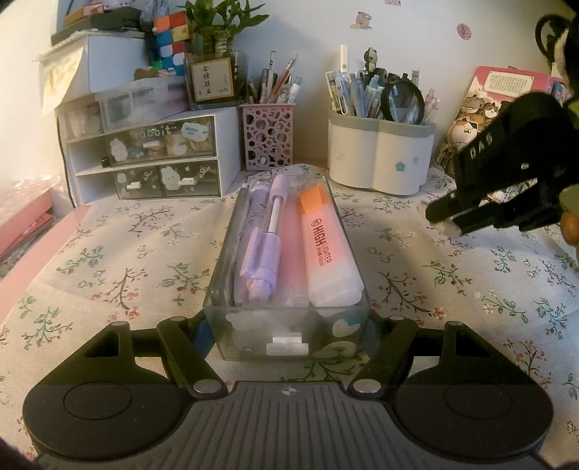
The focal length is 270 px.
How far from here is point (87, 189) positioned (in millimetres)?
291

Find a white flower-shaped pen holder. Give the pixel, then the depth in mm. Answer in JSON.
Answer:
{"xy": [380, 158], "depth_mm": 279}

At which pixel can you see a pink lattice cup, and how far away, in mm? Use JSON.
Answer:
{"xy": [267, 136], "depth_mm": 344}

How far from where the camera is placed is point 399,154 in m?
0.266

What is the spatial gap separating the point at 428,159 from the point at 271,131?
0.693 ft

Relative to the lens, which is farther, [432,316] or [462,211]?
[462,211]

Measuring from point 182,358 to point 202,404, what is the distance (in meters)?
0.021

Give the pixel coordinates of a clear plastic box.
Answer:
(289, 325)

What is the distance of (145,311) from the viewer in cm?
15.2

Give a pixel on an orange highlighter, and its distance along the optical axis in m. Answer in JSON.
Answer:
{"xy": [326, 245], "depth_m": 0.131}

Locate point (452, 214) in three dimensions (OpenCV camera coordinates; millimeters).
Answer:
(118, -21, 167)

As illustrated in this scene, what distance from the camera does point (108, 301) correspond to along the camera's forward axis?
0.156 meters

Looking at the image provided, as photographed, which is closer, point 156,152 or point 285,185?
point 285,185

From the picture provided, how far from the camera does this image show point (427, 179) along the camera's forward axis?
0.345 metres

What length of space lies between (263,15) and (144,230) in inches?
12.22

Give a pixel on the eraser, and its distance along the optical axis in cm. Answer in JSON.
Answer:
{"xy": [446, 227], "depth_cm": 18.3}

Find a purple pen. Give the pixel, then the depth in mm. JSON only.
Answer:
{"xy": [265, 249], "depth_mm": 128}

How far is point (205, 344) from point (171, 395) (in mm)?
48

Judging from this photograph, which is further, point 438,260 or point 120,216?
point 120,216

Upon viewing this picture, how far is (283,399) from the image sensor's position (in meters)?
0.055

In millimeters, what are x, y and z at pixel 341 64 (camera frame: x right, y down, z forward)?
(74, -250, 312)

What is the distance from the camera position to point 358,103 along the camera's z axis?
252mm

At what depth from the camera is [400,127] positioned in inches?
9.82
